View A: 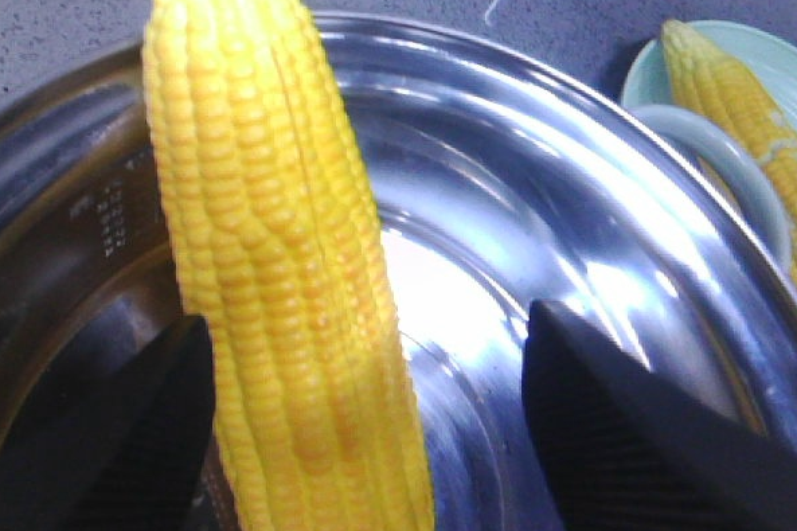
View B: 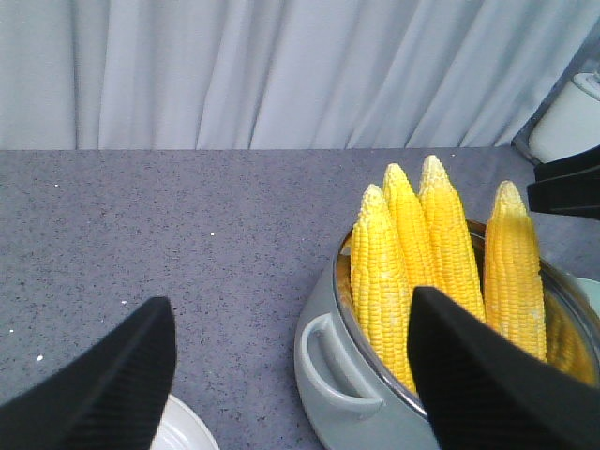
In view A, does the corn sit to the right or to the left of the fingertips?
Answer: left
